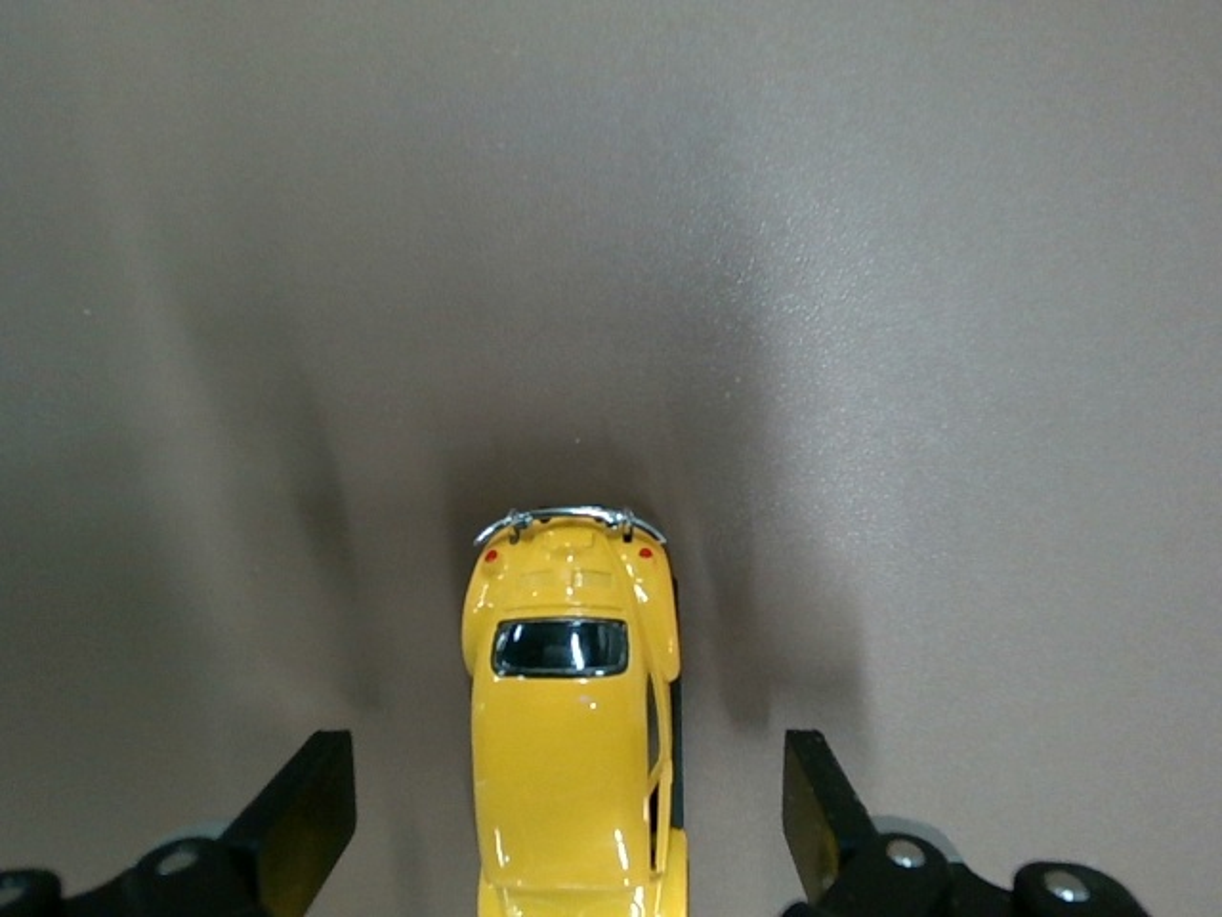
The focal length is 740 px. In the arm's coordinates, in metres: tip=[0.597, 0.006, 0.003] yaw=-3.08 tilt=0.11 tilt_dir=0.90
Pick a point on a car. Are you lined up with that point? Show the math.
Car: at (571, 746)
Spot straight below the gripper: (570, 746)
Gap right in the image ≈ 0.005 m
Gap up in the image ≈ 0.018 m
Image right, in the arm's axes = (cos(yaw), sin(yaw)) = (cos(-3.08), sin(-3.08)) = (-0.998, -0.062)
Image up, in the arm's axes = (-sin(yaw), cos(yaw)) = (0.062, -0.998)
Move = gap right * image right + gap up * image up = 0.005 * (-0.998, -0.062) + 0.018 * (0.062, -0.998) = (-0.004, -0.018) m
Target = tip + move = (0.597, 0.006) + (-0.004, -0.018) = (0.593, -0.012) m
Distance to move = sqrt((-0.004)^2 + (-0.018)^2) = 0.018 m
Lined up (within 0.02 m)? 0.018 < 0.02, so yes
